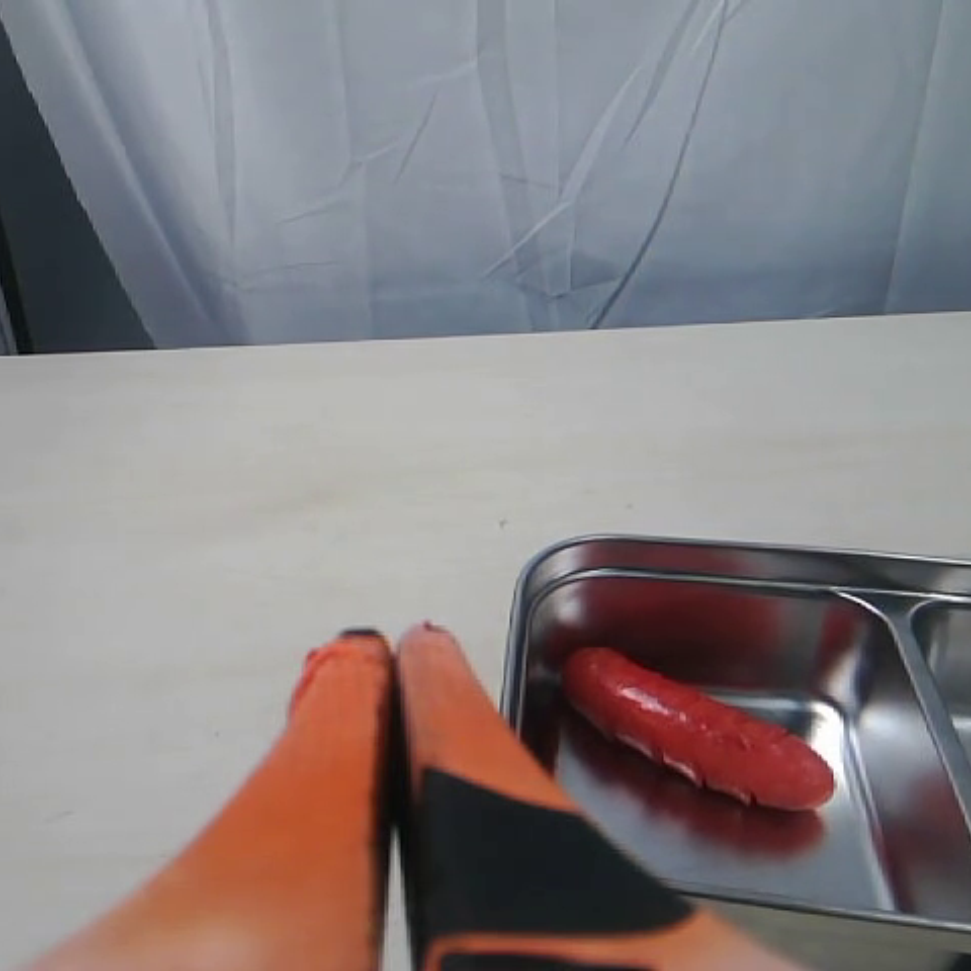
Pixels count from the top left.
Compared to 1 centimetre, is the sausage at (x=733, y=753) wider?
yes

